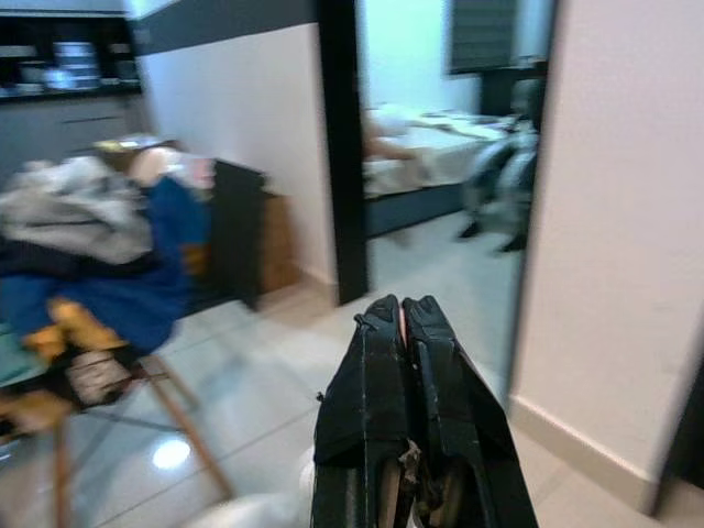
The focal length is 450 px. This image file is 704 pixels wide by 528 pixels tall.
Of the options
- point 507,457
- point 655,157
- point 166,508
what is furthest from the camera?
point 166,508

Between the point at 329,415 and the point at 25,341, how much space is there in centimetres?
76.9

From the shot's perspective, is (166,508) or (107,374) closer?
(107,374)

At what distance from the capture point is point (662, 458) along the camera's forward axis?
2.598 ft

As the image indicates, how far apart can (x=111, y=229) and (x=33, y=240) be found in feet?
0.37

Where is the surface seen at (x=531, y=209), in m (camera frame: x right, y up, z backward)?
(0.344, 0.095, -0.858)

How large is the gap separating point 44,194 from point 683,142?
0.97 meters

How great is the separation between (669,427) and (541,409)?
245mm

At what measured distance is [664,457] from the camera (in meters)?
0.79

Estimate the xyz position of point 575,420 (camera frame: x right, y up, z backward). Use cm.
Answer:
(45.8, -33.4, -91.5)

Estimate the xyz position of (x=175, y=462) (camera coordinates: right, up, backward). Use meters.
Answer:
(-0.407, -0.465, -1.012)

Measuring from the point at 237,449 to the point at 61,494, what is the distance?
342 millimetres

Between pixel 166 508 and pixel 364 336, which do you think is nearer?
pixel 364 336

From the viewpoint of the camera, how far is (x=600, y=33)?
0.67 metres

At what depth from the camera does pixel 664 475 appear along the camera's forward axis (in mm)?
796

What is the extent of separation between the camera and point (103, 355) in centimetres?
70.0

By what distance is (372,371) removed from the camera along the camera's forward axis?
75 mm

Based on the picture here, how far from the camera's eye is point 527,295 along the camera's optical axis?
0.92 meters

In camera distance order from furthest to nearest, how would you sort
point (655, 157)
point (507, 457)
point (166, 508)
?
point (166, 508), point (655, 157), point (507, 457)

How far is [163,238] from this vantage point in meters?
0.76

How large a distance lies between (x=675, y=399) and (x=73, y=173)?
1.11m

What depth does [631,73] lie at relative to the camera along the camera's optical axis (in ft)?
2.15
